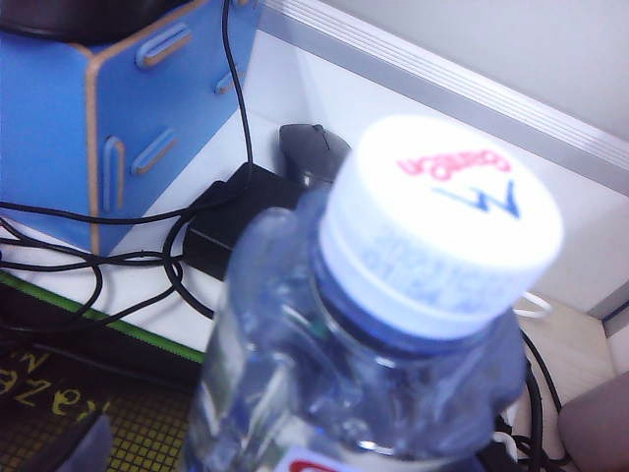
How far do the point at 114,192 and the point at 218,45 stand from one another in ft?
0.40

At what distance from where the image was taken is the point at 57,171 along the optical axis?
0.683ft

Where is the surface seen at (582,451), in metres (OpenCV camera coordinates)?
(0.176, 0.146, 0.301)

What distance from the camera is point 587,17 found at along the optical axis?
0.997 feet

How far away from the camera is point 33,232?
0.788 feet

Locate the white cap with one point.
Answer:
(442, 221)

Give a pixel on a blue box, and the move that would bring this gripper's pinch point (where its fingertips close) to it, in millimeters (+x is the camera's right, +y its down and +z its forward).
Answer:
(118, 108), offset (-79, -92, 100)

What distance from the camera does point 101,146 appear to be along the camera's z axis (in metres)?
0.20

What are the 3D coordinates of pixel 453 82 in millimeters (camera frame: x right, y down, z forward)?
(102, -116, 343)

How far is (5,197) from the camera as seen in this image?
0.752 feet

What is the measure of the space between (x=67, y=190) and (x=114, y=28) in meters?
0.08

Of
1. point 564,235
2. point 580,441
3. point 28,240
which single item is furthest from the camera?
point 564,235

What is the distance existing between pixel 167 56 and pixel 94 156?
2.50 inches

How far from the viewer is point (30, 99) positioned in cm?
18.6

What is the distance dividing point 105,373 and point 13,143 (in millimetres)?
113

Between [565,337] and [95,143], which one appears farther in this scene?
[565,337]

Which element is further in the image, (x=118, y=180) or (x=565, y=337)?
(x=565, y=337)

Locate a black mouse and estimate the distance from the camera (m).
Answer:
(313, 151), 0.340 m

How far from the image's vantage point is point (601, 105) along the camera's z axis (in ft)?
1.10

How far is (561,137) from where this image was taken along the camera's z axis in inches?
13.63
